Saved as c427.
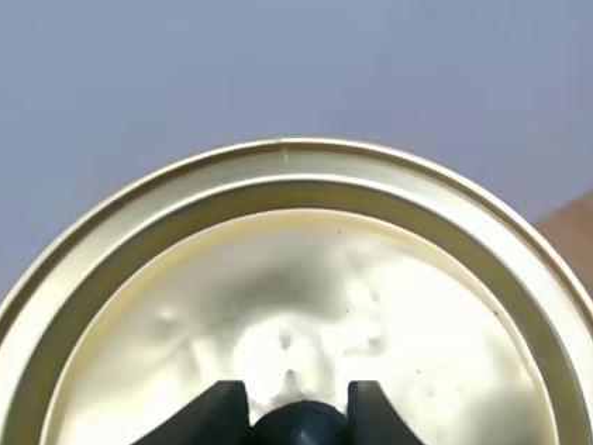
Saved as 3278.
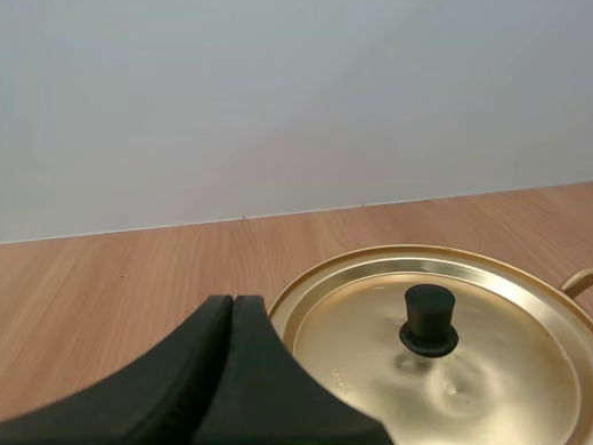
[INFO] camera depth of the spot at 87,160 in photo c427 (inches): 12.4
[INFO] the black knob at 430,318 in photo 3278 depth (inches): 8.2
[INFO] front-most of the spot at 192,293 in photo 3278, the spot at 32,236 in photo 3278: spot at 192,293 in photo 3278
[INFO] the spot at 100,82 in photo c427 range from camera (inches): 11.6
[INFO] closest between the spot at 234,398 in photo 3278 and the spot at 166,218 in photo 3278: spot at 234,398 in photo 3278
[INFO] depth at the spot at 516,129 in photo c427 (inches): 17.5
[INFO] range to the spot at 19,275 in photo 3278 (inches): 16.7
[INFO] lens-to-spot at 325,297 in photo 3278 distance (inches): 10.5
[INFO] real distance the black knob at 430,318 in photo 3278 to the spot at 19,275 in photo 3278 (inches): 15.6
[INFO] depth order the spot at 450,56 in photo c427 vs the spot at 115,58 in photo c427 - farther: spot at 450,56 in photo c427
